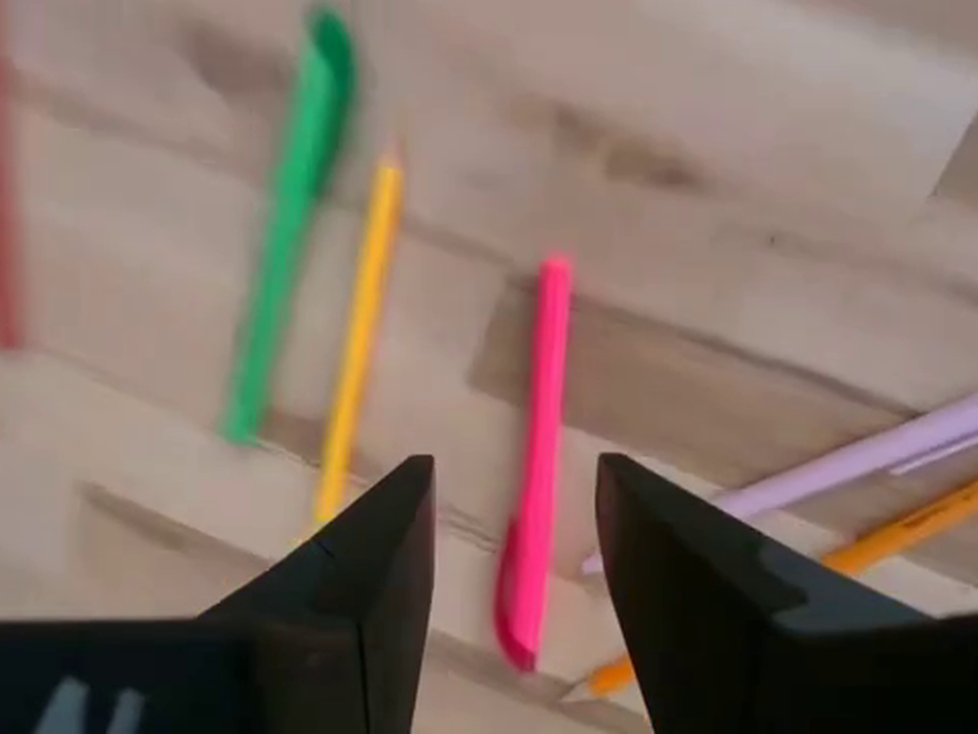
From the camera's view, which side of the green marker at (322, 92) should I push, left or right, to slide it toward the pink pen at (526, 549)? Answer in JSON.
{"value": "left"}
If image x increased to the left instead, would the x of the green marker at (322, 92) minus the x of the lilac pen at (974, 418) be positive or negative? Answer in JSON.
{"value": "positive"}
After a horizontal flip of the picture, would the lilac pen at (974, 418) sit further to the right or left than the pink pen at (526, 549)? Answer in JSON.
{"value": "left"}
